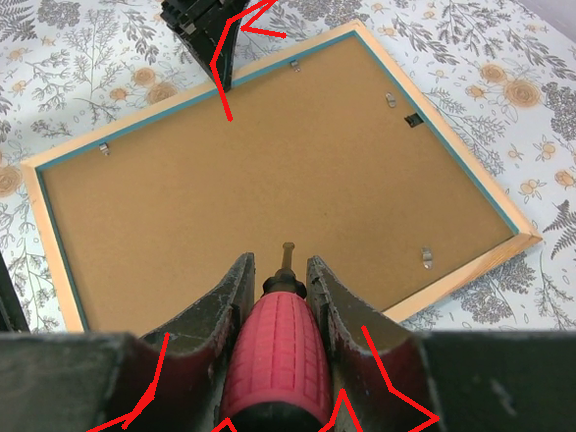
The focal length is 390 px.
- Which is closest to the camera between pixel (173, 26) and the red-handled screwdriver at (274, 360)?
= red-handled screwdriver at (274, 360)
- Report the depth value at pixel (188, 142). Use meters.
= 0.433
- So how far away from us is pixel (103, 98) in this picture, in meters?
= 0.471
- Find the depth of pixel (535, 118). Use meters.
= 0.443
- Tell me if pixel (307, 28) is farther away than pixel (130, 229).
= Yes
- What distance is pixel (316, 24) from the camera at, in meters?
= 0.509
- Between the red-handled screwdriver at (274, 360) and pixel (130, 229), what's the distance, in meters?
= 0.346
